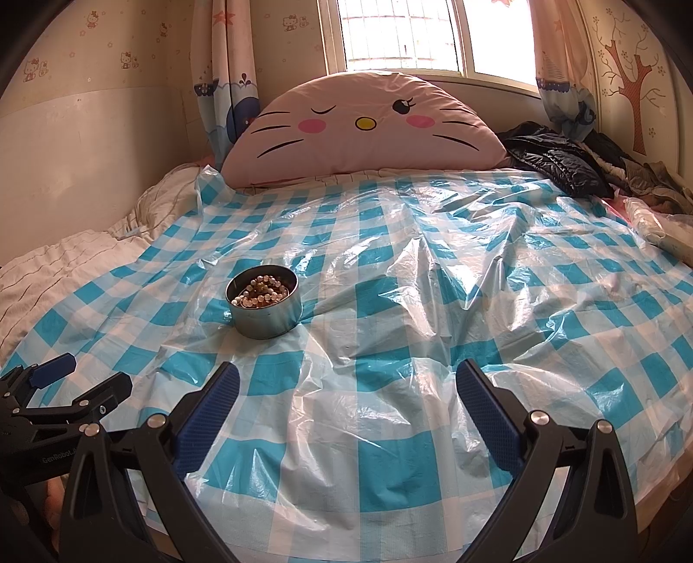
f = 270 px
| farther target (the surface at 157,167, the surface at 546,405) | surface at 157,167 |
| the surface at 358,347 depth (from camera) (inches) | 11 |
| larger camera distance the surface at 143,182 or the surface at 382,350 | surface at 143,182 |
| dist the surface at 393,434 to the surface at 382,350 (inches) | 4 |
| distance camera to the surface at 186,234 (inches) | 24 |
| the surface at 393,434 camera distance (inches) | 7 |
